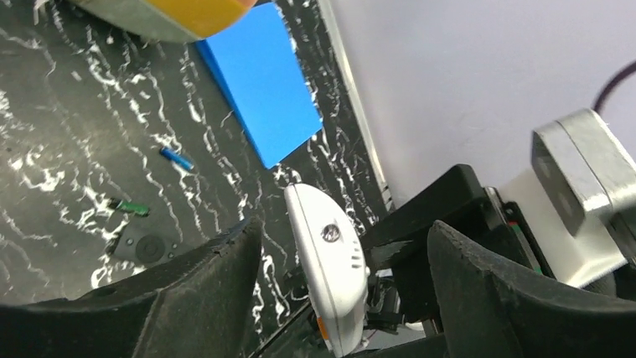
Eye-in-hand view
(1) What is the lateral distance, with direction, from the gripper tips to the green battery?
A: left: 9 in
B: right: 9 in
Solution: A
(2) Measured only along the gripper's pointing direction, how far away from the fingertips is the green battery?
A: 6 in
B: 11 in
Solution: A
